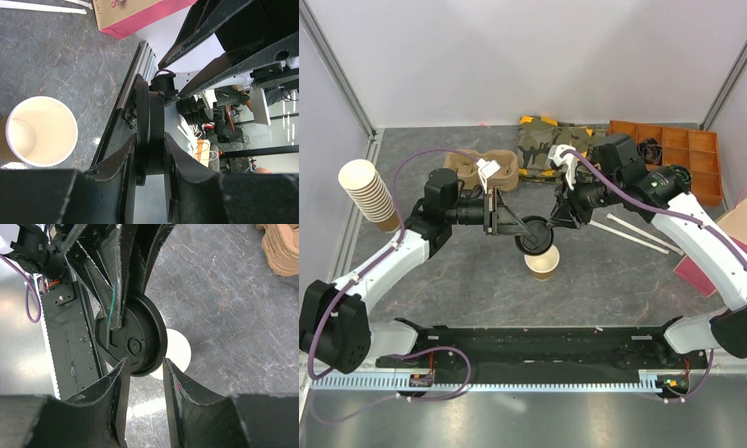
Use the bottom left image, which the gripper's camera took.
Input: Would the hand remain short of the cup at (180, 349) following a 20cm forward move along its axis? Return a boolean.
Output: false
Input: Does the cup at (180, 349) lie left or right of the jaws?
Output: right
